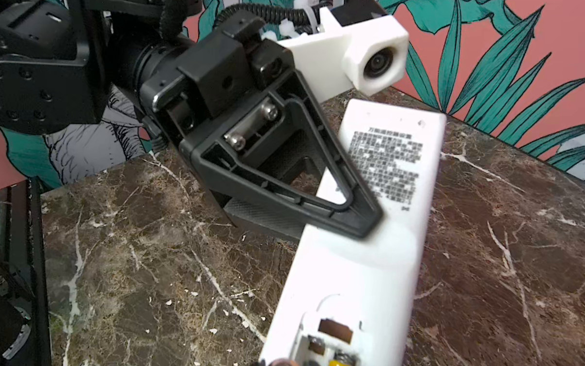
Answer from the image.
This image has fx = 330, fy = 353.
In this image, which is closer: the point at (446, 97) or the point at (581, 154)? the point at (581, 154)
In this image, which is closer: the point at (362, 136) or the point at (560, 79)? the point at (362, 136)
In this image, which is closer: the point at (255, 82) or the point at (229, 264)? the point at (255, 82)
